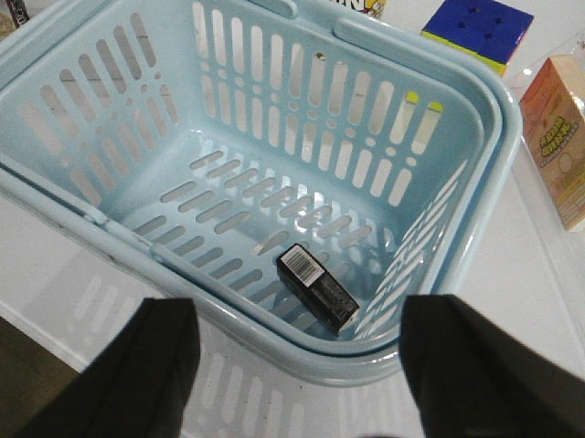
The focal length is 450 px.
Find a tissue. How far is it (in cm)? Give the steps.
Pixel: (317, 286)
Edges: (282, 252), (347, 321)
Span in the image = sqrt((347 - 282)**2 + (321 - 252)**2) = 95 px
True span ~ 7.3 cm
Depth = focal length * true span / span in the image = 450 * 7.3 / 95 = 34.6 cm
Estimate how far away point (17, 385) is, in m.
1.116
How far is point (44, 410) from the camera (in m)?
0.075
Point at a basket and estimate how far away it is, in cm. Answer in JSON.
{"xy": [457, 275], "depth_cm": 22.2}
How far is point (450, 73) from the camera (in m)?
0.299
